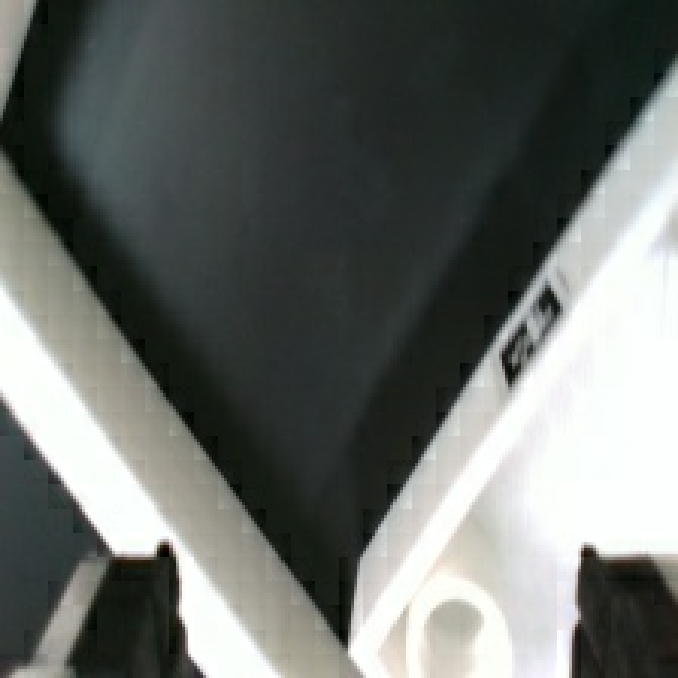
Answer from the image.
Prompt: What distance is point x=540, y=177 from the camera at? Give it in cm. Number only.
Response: 15.4

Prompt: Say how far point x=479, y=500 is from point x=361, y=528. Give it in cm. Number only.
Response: 4.5

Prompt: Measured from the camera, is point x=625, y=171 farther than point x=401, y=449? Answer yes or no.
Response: No

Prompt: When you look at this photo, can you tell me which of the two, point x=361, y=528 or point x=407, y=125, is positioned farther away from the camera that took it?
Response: point x=361, y=528

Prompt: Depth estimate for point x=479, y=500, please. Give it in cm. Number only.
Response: 17.3

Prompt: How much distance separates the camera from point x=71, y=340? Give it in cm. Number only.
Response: 16.8

